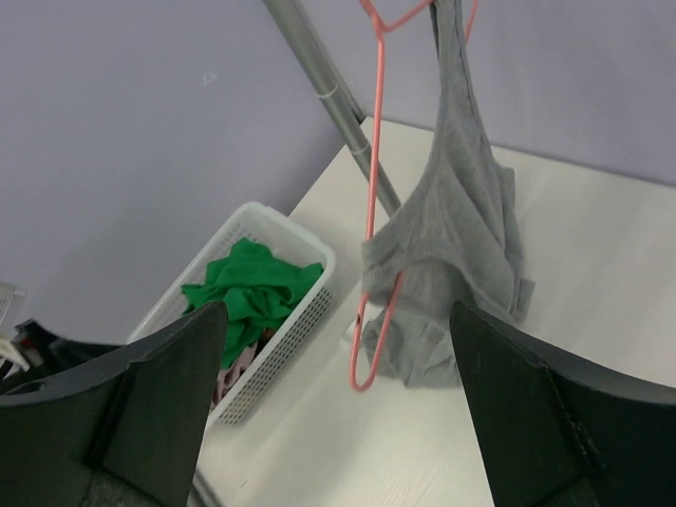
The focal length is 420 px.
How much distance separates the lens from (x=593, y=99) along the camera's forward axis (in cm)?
49.8

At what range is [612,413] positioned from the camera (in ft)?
0.203

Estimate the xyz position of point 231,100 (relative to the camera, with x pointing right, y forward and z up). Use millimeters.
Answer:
(-189, 706, 270)

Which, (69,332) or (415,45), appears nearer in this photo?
(415,45)

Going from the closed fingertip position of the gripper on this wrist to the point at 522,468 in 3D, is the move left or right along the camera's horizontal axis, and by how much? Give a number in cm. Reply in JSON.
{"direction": "right", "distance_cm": 4.3}

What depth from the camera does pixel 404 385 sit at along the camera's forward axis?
55.7 cm

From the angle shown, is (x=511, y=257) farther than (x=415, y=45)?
No

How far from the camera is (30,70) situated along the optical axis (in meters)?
0.509

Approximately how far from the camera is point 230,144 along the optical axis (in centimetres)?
73.7

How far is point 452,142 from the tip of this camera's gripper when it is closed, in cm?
25.3

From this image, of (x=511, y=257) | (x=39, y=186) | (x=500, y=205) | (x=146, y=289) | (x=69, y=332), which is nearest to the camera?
(x=500, y=205)

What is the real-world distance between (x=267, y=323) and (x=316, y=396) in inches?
5.22

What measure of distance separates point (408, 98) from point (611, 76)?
0.349 m

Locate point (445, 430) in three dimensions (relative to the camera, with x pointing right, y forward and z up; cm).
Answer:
(12.9, 51.4, -21.5)

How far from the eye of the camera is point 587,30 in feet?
1.408

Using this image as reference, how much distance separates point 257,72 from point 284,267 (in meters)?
0.351

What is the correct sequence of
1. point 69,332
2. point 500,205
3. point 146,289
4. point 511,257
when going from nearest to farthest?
point 500,205
point 511,257
point 69,332
point 146,289

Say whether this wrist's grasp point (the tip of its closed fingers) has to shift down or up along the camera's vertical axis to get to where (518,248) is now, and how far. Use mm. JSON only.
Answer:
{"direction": "up", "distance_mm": 31}

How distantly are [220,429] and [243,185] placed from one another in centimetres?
43.5

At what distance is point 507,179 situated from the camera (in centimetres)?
49.0

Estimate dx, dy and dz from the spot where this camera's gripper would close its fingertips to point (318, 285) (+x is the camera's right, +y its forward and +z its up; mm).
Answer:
(-31, 432, -19)

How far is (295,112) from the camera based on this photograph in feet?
2.636

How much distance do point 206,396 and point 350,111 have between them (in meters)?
0.341

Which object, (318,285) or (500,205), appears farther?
(318,285)

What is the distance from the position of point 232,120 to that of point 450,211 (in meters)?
0.505

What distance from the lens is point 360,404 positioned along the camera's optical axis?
57.9cm

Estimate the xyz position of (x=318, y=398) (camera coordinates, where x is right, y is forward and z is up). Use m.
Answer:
(-0.035, 0.611, -0.208)
